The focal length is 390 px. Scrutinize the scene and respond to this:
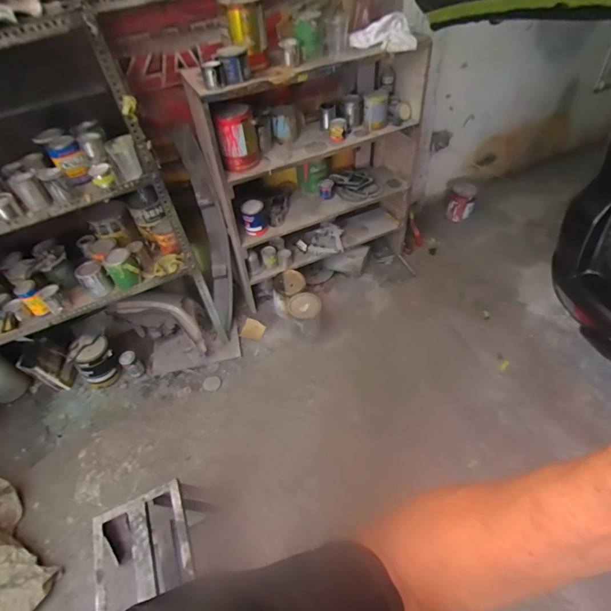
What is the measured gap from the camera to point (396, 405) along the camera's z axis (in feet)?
5.377

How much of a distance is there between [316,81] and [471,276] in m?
1.279

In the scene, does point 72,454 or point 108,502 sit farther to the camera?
point 72,454

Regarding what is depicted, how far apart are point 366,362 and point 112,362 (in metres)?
1.162

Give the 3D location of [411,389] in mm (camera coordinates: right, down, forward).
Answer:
(463, 366, 1692)

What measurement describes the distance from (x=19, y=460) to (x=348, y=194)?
1956mm

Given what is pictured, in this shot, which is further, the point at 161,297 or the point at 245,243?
the point at 161,297

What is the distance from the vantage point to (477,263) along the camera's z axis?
2195 millimetres

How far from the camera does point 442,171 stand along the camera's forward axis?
2.399 meters

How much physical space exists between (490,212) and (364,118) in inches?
50.68

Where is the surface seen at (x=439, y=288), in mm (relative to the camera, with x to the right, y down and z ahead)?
(706, -92, 2051)

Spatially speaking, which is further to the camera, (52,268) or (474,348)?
(474,348)

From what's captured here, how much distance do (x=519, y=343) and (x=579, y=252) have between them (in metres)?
0.778

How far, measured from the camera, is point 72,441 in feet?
5.675

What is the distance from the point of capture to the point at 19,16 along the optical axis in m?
1.134

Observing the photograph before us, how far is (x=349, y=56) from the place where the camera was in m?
1.487

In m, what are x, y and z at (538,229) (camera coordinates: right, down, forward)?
(1.425, -0.466, 2.377)

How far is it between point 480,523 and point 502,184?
2.751m

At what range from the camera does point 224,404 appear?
1.740m

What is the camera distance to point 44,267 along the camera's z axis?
59.77 inches

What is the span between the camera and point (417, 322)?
6.307 ft
